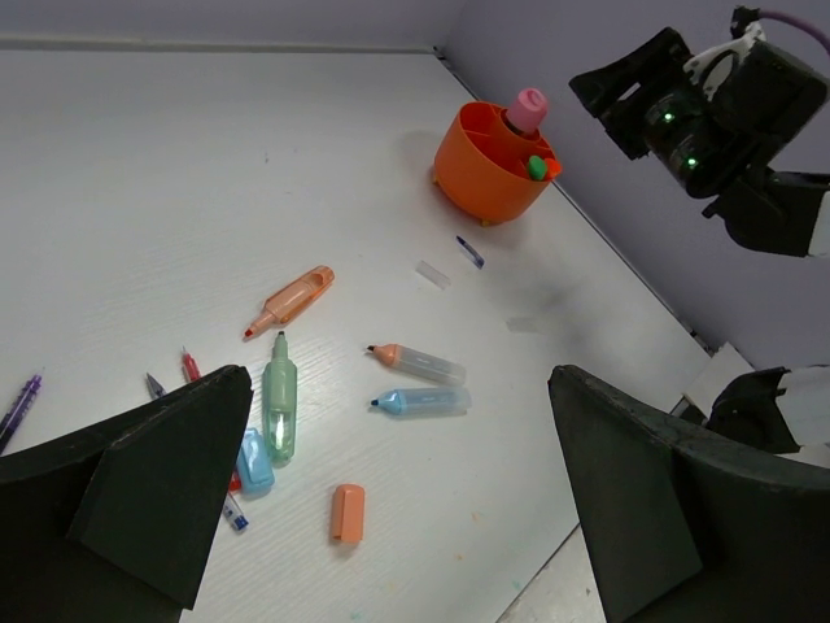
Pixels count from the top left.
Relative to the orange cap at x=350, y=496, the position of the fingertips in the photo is higher.
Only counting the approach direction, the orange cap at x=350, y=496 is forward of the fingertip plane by 56 mm.
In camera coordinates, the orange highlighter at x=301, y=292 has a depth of 470 mm.
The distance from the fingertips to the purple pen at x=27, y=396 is 316 mm.
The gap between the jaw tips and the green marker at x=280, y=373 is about 286 mm.
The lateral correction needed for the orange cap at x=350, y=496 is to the left.
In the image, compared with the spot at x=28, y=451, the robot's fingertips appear higher.
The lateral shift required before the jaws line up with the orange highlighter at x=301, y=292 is 102 mm to the left.
